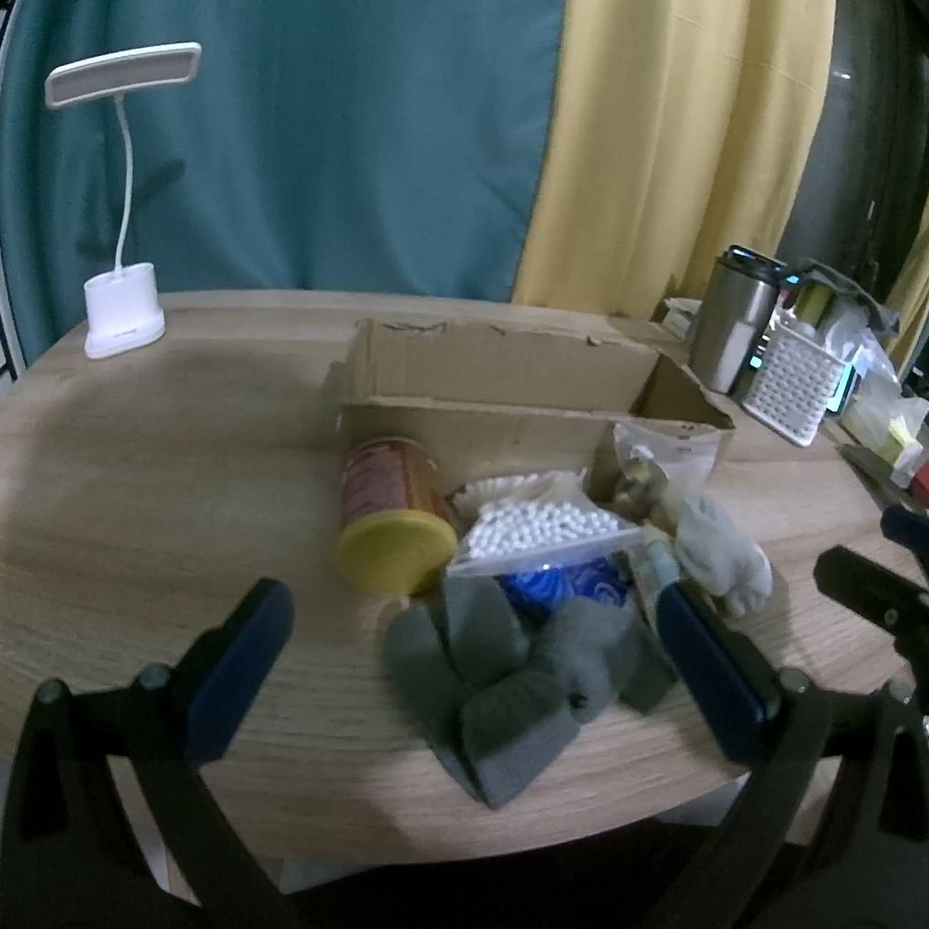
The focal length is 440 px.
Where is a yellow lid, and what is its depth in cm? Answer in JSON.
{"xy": [392, 553], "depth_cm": 19.0}
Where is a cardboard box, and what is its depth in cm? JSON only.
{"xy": [436, 372], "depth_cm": 33.5}
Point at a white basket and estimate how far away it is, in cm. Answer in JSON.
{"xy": [797, 379], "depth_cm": 37.5}
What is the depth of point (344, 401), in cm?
22.0
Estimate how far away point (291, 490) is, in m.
0.26
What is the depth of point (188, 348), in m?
0.38
